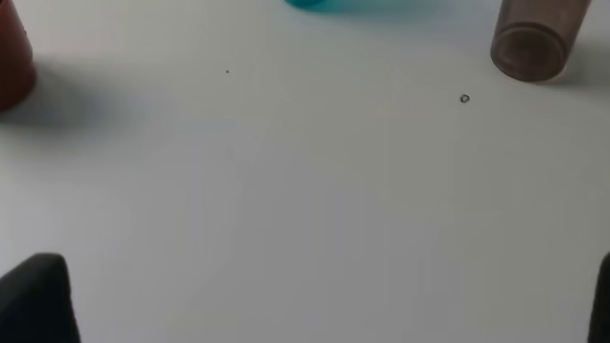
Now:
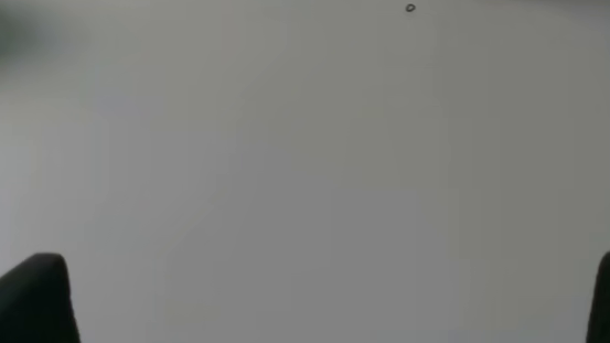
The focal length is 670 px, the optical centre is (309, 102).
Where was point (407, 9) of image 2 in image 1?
[461, 99]
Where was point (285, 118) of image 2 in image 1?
[334, 206]
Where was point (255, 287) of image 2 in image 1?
out of view
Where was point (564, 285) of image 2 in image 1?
out of view
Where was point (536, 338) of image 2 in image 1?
out of view
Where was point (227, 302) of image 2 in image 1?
out of view
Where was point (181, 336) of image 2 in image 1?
out of view
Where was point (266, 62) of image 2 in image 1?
[319, 146]
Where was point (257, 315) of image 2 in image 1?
out of view
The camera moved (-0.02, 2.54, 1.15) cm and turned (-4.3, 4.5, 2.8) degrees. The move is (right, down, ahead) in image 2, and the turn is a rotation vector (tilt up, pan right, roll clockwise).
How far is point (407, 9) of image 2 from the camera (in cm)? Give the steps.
Match in image 1: (461, 99)
Lens distortion: small
With the camera's turn undone = (461, 99) rotated by (4.3, -4.5, -2.8) degrees = (405, 43)
Disparity in y = 43 - 9 = 34 px
Pixels from centre = 43 - 102 = -59 px
Depth = (focal length * move down - pixels from centre * move ahead) / disparity = (670 * 2.54 - (-59) * 1.15) / 34 = (1701.8 - (-67.85)) / 34 = 1769.65 / 34 = 52.0 cm
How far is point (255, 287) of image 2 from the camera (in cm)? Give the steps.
Match in image 1: out of view, so can't triangulate
Depth by eye: about 37.6 cm
